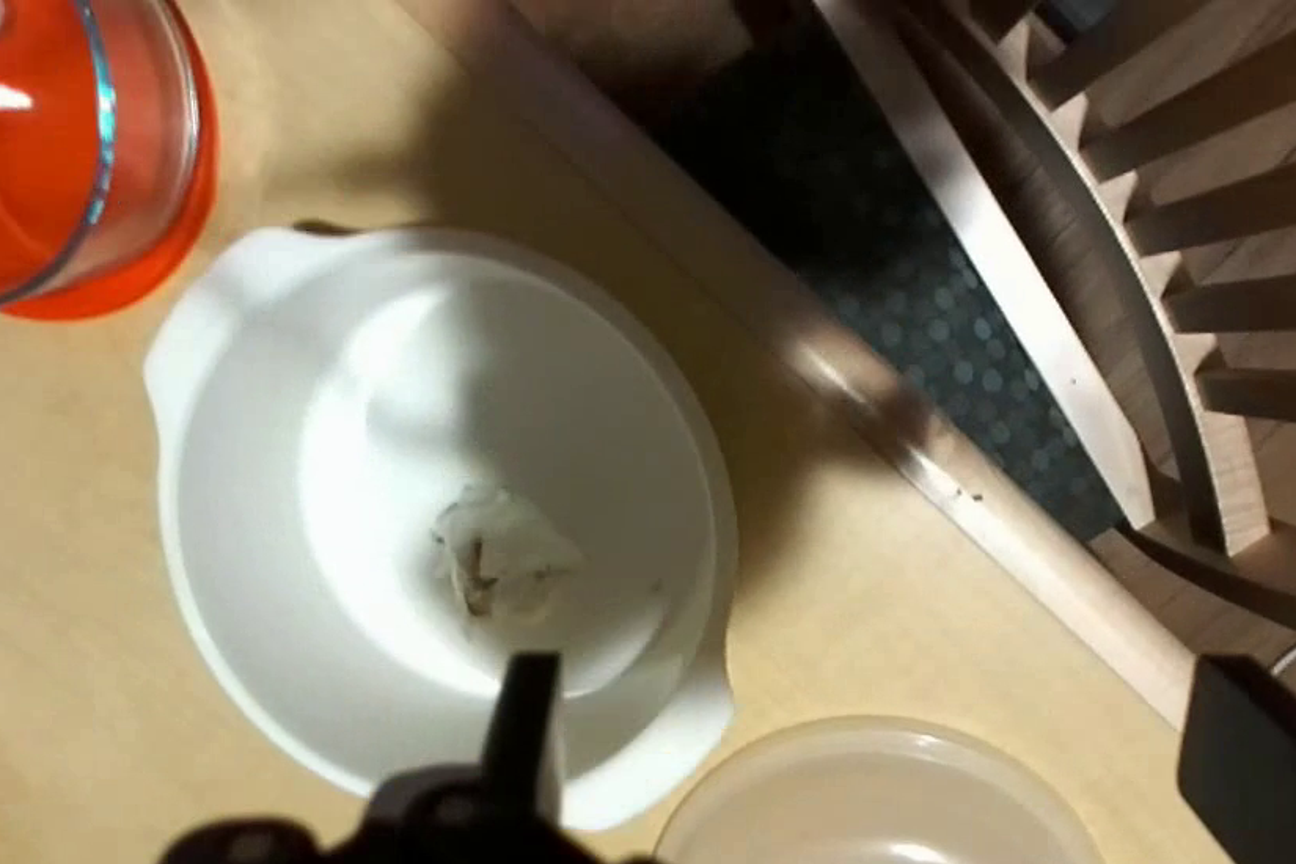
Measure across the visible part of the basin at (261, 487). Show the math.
True size: about 21.8 cm
Edge pixels: (159, 525), (737, 531)
Size in the image = sqrt((737 - 159)^2 + (531 - 525)^2) = 578 px
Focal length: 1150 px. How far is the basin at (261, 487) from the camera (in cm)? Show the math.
Depth = focal length * true size / size in the image = 1150 * 21.8 / 578 = 43.4 cm
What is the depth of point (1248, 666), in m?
0.146
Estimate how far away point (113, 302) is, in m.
0.482
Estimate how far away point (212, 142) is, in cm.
46.2
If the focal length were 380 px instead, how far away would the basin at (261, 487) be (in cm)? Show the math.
Depth = focal length * true size / size in the image = 380 * 21.8 / 578 = 14.3 cm
